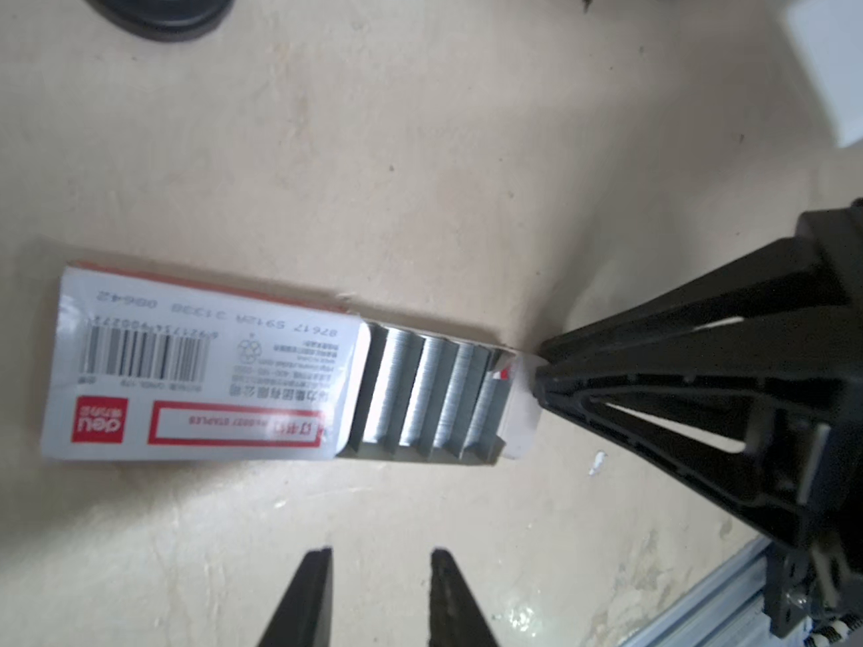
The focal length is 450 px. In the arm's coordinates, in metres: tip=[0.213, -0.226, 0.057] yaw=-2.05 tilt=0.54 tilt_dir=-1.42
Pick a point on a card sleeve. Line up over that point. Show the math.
Card sleeve: pixel (192, 363)
Going straight down, the gripper lands at: (306, 476)
Error right in the image: about -0.031 m
Error up in the image: about 0.039 m
Image right, in the arm's axes = (cos(yaw), sin(yaw)) = (cos(-2.05), sin(-2.05)) = (-0.461, -0.887)
Image up, in the arm's axes = (-sin(yaw), cos(yaw)) = (0.887, -0.461)
Move = error right * image right + error up * image up = -0.031 * (-0.461, -0.887) + 0.039 * (0.887, -0.461) = (0.049, 0.010) m
Target = tip + move = (0.213, -0.226) + (0.049, 0.010) = (0.262, -0.216) m
Length of the move = sqrt(0.049^2 + 0.010^2) = 0.050 m
Lined up to begin with (within 0.02 m)? 0.050 >= 0.02, so no
